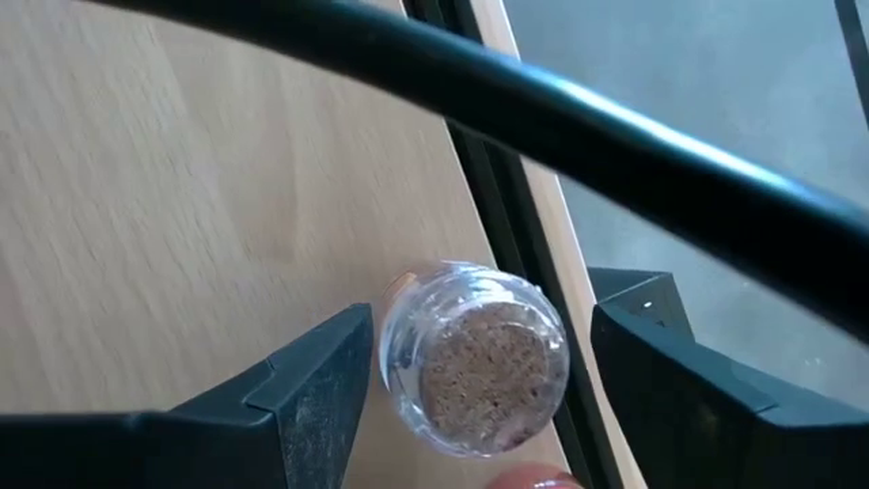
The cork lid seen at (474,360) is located 0.6in from the end effector's fingertips.
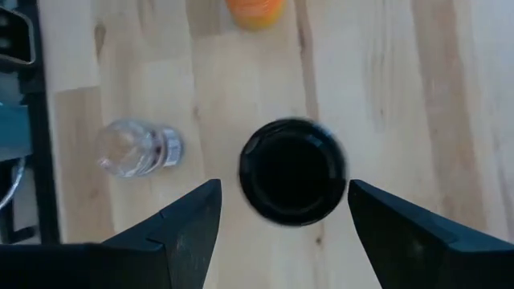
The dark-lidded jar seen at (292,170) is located 0.4in from the end effector's fingertips.
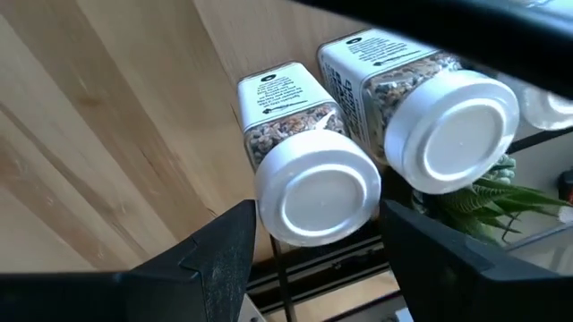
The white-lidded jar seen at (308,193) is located 0.4in from the end effector's fingertips.
